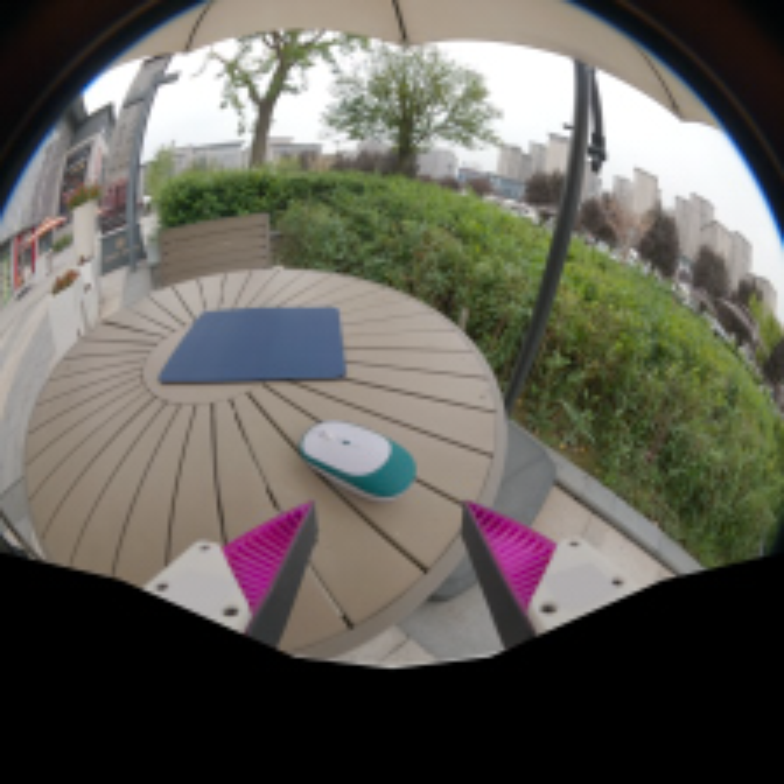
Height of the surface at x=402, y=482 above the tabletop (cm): 2
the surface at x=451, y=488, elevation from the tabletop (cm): 0
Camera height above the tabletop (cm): 22
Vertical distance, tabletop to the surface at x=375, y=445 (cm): 3
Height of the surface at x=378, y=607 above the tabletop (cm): 0
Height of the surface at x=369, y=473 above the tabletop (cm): 3
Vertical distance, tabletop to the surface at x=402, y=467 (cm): 2
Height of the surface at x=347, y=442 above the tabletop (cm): 3
